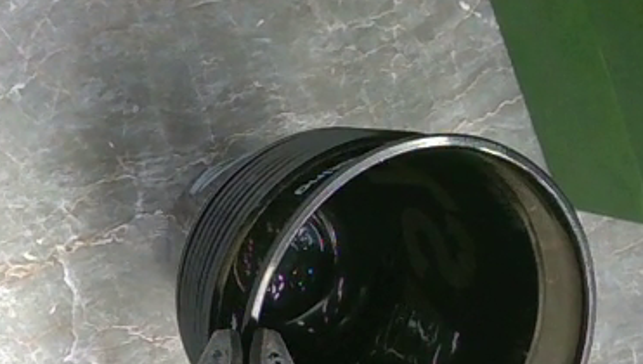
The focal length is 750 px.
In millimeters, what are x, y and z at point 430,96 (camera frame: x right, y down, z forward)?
(43, -34, 316)

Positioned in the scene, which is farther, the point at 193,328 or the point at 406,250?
the point at 406,250

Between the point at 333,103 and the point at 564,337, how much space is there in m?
0.147

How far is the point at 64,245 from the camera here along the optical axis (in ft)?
0.882

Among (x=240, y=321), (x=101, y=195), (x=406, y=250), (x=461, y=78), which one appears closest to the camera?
(x=240, y=321)

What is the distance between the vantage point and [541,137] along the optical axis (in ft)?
1.090

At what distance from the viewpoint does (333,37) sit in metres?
0.299

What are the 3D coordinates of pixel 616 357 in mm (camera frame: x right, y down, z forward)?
(140, 85, 365)

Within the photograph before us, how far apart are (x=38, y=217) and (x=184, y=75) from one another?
0.075 m

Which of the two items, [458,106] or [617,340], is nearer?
[458,106]

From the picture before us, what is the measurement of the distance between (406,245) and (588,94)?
0.364 feet

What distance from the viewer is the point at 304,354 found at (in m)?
0.233

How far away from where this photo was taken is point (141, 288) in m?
0.281

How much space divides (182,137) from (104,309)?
0.072 m

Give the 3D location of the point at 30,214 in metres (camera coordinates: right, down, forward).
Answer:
(-0.106, 0.012, 0.264)

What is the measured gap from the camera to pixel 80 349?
0.899 ft

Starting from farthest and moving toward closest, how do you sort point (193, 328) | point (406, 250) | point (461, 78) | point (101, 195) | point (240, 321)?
point (461, 78)
point (101, 195)
point (406, 250)
point (193, 328)
point (240, 321)

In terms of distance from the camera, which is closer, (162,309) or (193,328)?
(193,328)

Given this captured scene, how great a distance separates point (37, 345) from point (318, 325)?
110 millimetres

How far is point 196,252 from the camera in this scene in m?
0.181

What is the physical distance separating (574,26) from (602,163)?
5.6cm

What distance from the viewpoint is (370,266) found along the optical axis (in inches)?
9.21

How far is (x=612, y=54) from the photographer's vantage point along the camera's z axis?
0.884ft
